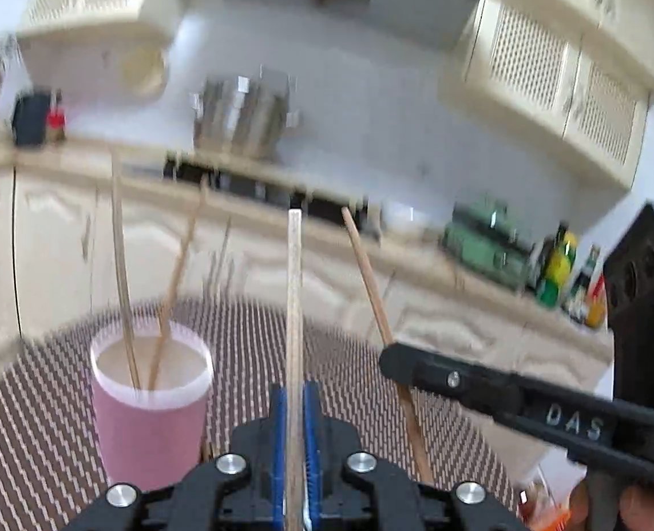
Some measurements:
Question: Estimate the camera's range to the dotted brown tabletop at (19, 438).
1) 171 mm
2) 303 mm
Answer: 1)

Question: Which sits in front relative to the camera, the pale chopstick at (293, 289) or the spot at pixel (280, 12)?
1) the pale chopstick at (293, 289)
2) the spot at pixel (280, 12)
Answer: 1)

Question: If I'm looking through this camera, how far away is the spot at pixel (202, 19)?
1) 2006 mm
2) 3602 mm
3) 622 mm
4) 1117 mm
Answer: 4)

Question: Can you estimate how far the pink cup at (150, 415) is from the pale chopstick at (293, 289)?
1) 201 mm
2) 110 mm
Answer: 2)

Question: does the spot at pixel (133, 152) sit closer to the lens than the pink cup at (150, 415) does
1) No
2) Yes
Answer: 1)

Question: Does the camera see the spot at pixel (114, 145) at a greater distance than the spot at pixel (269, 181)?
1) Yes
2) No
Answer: 1)

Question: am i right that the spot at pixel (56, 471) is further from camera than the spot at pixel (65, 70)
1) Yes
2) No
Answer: 2)

